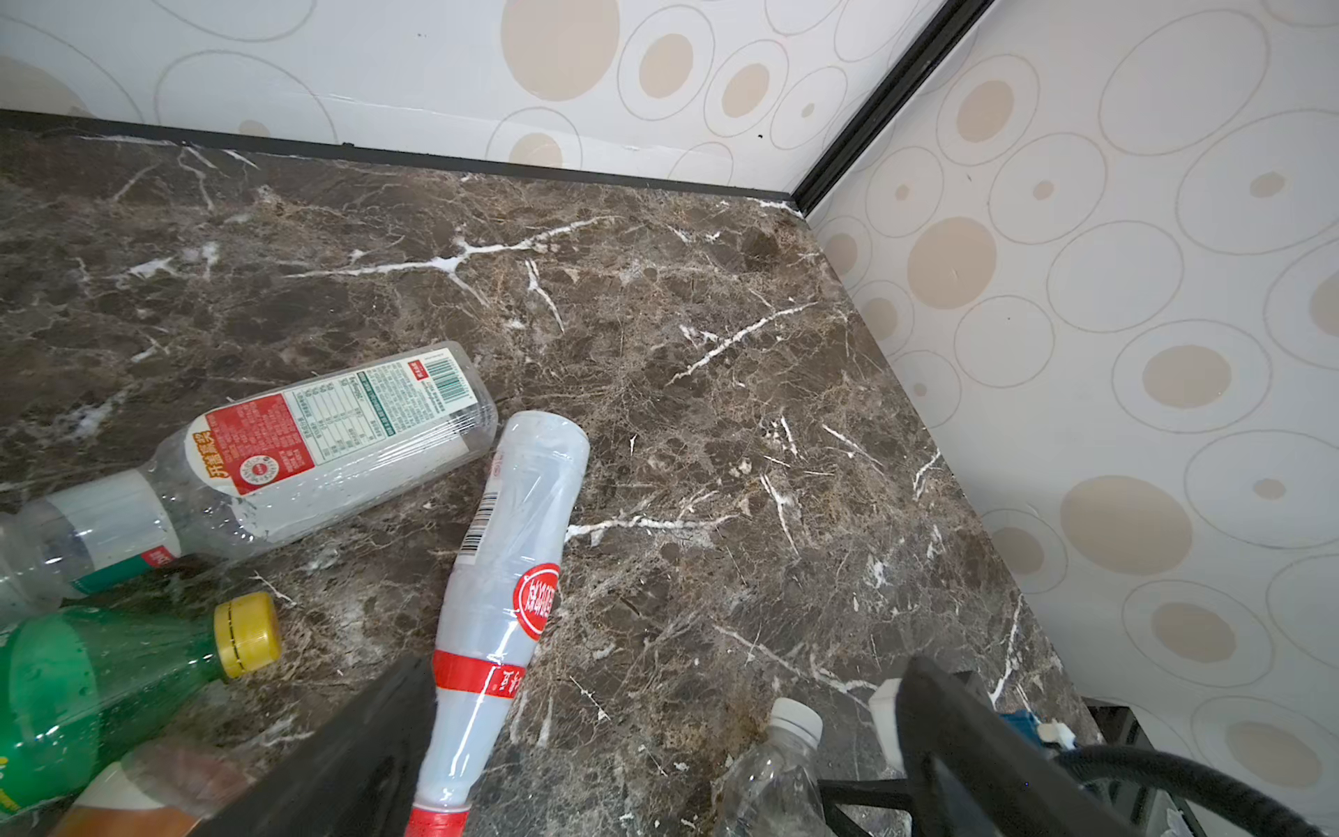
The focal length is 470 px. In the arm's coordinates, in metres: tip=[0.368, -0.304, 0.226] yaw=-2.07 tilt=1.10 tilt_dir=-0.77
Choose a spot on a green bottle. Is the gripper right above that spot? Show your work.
Green bottle: pixel (127, 678)
Going straight down, the gripper lands at: (495, 711)
Offset right in the image: about -0.135 m
Offset up in the image: about 0.008 m
Image right, in the arm's axes = (cos(yaw), sin(yaw)) = (cos(-2.07), sin(-2.07)) = (-0.479, -0.878)
Image up, in the arm's axes = (-sin(yaw), cos(yaw)) = (0.878, -0.479)
Move = offset right * image right + offset up * image up = -0.135 * (-0.479, -0.878) + 0.008 * (0.878, -0.479) = (0.072, 0.115) m
Target = tip + move = (0.368, -0.304) + (0.072, 0.115) = (0.440, -0.189) m
Distance to move = sqrt(0.072^2 + 0.115^2) = 0.136 m
Lined up (within 0.02 m)? 0.136 >= 0.02, so no
